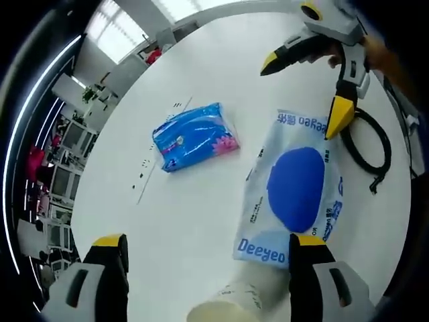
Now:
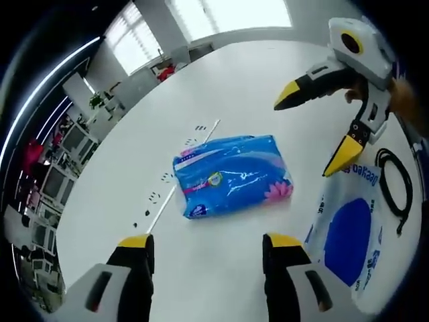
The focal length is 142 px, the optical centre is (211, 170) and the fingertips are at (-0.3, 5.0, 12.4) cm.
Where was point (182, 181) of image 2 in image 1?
[159, 145]
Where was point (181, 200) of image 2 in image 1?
[160, 158]
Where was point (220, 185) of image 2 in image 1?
[184, 144]
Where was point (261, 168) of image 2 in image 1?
[210, 127]
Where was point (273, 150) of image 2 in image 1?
[217, 113]
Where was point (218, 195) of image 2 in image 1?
[184, 151]
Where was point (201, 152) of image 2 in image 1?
[170, 122]
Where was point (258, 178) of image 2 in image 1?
[210, 136]
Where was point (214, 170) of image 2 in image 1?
[179, 134]
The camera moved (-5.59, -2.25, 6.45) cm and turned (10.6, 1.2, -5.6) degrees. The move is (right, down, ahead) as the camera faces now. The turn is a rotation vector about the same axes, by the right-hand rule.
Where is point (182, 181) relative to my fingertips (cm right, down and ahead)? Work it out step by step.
In image 1: (159, 145)
Lens distortion: too large to triangulate
Estimated depth: about 16.8 cm
Right of the camera = (x - centre x) * depth / focal length = (182 - 211) * 16.8 / 142 = -3.4 cm
Down from the camera = (y - centre y) * depth / focal length = (181 - 170) * 16.8 / 142 = 1.3 cm
From the fingertips = (right, down, depth) - fingertips = (-3.4, 1.3, 16.8) - (-0.3, 5.0, 12.4) = (-3.1, -3.7, 4.4) cm
Would the fingertips close on that exact spot? no
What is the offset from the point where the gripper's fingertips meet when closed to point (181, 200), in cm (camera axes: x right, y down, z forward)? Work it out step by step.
In image 1: (160, 158)
Lens distortion: too large to triangulate
Estimated depth: about 17.1 cm
Right of the camera = (x - centre x) * depth / focal length = (181 - 211) * 17.1 / 142 = -3.6 cm
Down from the camera = (y - centre y) * depth / focal length = (200 - 170) * 17.1 / 142 = 3.6 cm
From the fingertips = (right, down, depth) - fingertips = (-3.6, 3.6, 17.1) - (-0.3, 5.0, 12.4) = (-3.3, -1.4, 4.7) cm
Would the fingertips close on that exact spot? no
